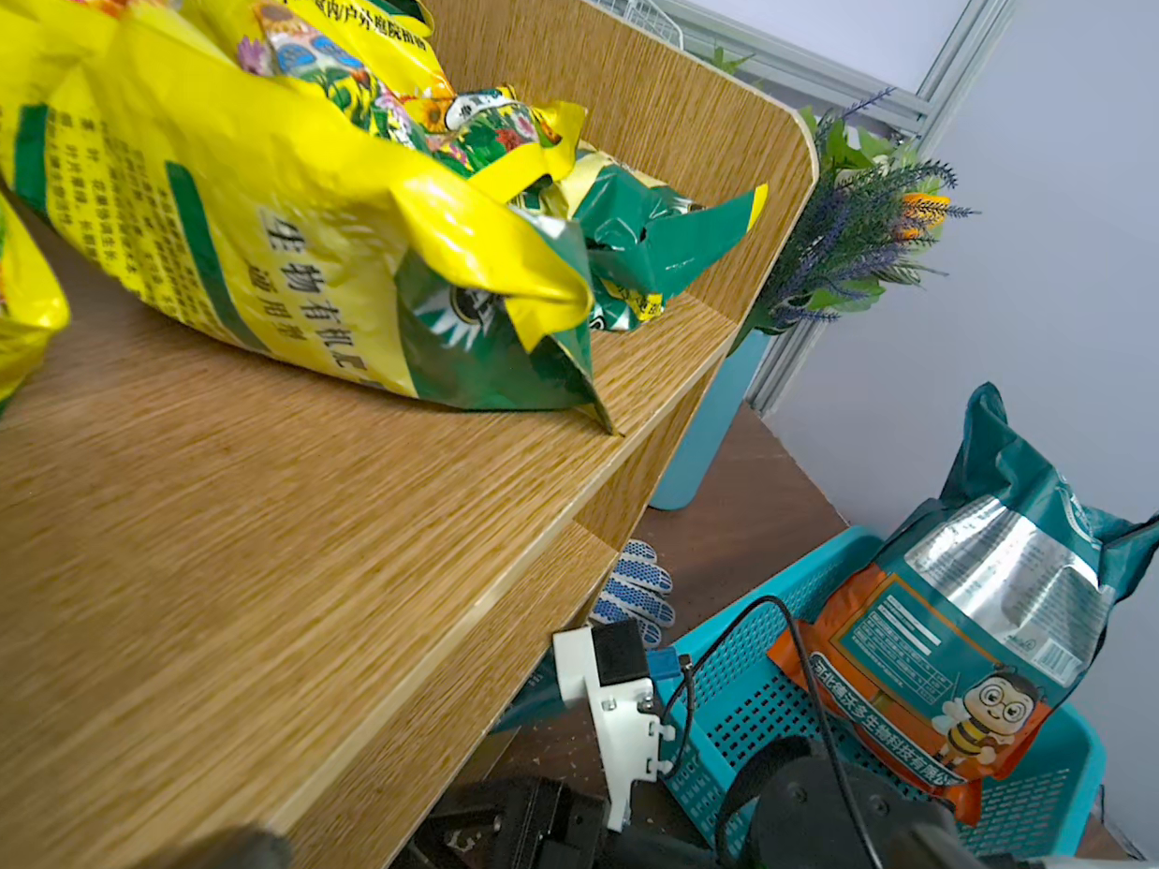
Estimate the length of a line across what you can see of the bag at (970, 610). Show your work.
Real span ≈ 23.4 cm
Edges: (869, 749), (1065, 481)
Span in pixels = √((1065 - 869)² + (749 - 481)²) = 332 px
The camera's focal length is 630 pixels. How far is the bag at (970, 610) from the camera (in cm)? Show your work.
Depth = focal length × real span / span in pixels = 630 × 23.4 / 332 = 44.4 cm
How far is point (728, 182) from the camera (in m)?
0.273
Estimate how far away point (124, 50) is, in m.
0.092
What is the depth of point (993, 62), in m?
0.727
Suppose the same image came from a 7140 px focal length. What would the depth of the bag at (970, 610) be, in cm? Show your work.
Depth = focal length × real span / span in pixels = 7140 × 23.4 / 332 = 503.2 cm
